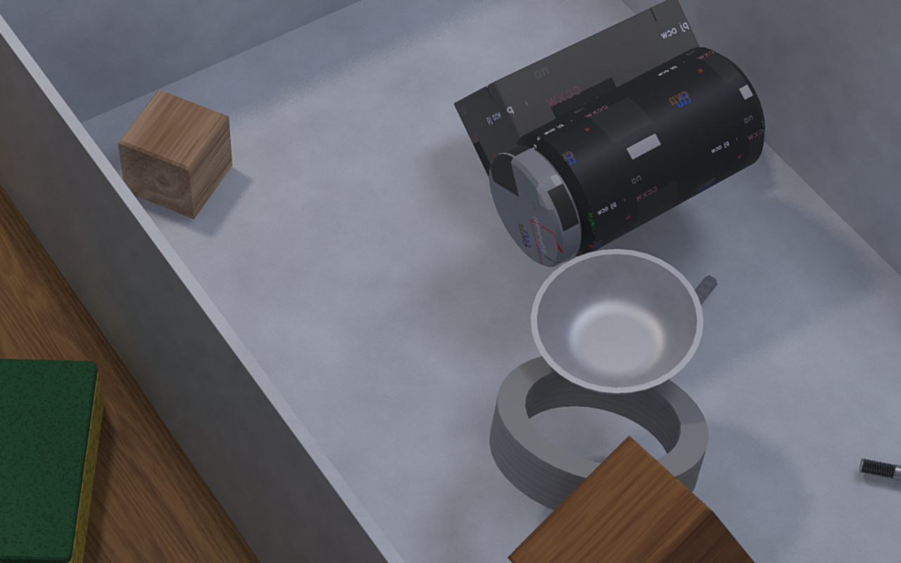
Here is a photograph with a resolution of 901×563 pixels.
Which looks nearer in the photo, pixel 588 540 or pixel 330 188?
pixel 588 540

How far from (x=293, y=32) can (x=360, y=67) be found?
1.98 inches

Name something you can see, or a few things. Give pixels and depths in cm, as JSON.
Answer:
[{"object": "bolt", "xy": [880, 469], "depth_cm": 94.8}, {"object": "bowl", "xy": [616, 321], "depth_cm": 92.3}]

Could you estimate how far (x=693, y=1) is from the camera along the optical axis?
1.094 m

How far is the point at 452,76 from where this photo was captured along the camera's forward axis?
1.115 m

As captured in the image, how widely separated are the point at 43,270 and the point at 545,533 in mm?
361

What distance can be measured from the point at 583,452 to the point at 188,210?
10.37 inches

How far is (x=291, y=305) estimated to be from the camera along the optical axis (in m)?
1.006

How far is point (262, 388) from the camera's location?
0.772 m

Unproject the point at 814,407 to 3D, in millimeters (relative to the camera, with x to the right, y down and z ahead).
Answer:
(194, 67, 981)

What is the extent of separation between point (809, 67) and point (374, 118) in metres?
0.255

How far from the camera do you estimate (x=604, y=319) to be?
92.4 cm

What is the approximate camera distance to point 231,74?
1107mm

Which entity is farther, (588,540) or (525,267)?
(525,267)

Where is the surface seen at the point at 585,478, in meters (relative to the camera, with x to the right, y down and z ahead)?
(0.062, 0.090, 0.839)

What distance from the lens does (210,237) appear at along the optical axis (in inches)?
40.62

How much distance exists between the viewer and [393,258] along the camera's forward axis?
1.029 m

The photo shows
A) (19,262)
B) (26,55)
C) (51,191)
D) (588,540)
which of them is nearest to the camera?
(588,540)
